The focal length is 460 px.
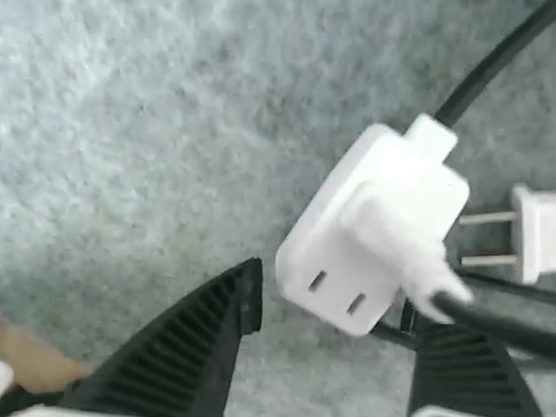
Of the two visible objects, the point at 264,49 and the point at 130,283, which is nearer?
the point at 264,49

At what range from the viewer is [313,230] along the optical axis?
0.378ft

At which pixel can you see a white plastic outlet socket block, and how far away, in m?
[334,271], 0.118 m

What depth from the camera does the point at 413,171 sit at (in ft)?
0.361

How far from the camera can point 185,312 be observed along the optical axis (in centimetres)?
10.2

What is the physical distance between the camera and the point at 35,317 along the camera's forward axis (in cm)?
14.4

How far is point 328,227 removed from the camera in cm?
11.4

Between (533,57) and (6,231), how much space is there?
0.483 feet

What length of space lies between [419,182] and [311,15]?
1.88 inches

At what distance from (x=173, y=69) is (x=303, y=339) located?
8.8 centimetres

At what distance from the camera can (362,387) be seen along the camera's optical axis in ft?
0.499

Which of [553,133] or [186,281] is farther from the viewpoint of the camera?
[186,281]

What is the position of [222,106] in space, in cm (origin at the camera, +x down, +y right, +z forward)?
(-2.6, -1.4, 12.0)

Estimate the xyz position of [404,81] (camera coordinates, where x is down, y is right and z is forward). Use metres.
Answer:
(-0.032, 0.032, 0.115)

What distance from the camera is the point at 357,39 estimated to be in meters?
0.112

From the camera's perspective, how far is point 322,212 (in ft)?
0.374
